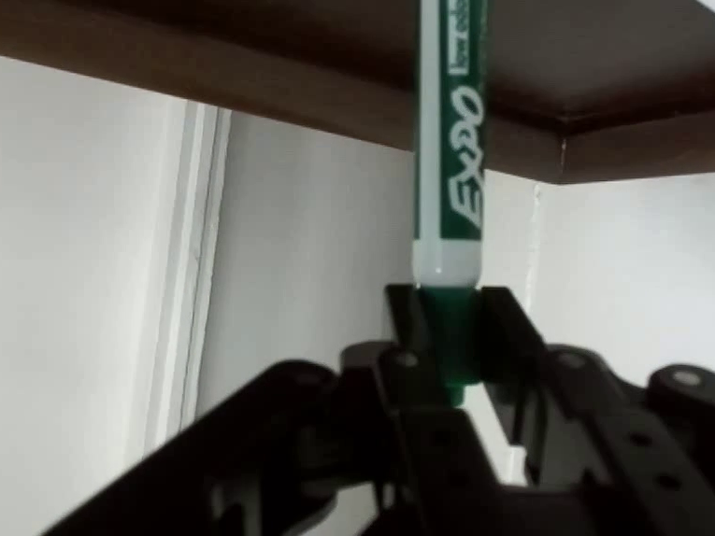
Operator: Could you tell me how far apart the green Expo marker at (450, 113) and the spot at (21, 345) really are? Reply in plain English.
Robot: The spot at (21, 345) lies at a distance from the green Expo marker at (450, 113) of about 1164mm.
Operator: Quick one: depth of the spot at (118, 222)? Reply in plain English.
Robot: Along the camera's viewing axis, the spot at (118, 222) is 1260mm out.
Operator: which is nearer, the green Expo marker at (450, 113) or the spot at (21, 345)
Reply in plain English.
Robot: Comparing the green Expo marker at (450, 113) with the spot at (21, 345), the nearer to the camera is the green Expo marker at (450, 113).
